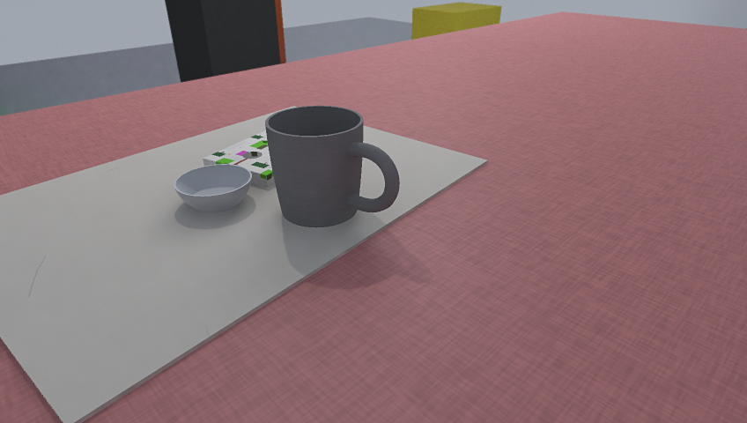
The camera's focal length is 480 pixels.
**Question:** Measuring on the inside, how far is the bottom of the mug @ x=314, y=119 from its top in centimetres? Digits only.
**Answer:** 6.9

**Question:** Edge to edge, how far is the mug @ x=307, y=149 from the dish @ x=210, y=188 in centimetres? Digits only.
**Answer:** 2.3

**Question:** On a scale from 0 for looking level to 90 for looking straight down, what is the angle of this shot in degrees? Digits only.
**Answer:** 29

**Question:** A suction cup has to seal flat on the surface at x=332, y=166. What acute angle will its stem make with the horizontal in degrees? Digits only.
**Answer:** 3

